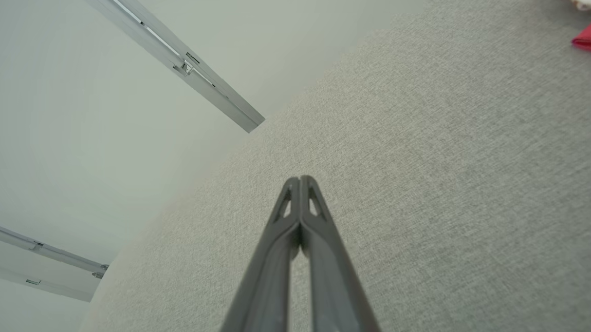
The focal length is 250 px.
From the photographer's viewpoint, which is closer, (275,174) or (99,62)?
(275,174)

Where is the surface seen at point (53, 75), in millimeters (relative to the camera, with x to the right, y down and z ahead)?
(-586, -219, 577)

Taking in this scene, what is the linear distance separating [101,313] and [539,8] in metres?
0.68

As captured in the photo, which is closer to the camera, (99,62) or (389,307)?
(389,307)

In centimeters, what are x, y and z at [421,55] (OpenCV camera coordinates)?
(11.8, -10.3, 23.6)

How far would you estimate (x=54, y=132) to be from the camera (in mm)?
668

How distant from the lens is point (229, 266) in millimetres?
243

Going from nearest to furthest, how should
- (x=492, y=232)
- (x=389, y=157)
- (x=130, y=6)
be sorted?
(x=492, y=232)
(x=389, y=157)
(x=130, y=6)

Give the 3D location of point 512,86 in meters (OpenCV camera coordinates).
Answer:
(0.140, -0.051, 0.162)

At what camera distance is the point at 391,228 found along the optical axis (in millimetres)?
162

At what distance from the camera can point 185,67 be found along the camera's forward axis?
621 millimetres

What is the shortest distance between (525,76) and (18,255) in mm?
1377

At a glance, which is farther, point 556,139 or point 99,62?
point 99,62

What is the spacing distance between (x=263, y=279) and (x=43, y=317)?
3.786ft

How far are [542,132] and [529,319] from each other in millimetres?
98

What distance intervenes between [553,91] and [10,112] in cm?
101.9

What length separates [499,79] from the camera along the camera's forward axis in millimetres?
171

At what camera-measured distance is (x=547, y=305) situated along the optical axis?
0.339 feet

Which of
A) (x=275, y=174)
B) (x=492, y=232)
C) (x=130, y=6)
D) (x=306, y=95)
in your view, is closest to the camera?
(x=492, y=232)

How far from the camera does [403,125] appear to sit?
0.20m

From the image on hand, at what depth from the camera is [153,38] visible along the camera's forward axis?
56.6cm

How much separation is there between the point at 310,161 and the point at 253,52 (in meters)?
0.48

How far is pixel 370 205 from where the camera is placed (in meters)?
0.18
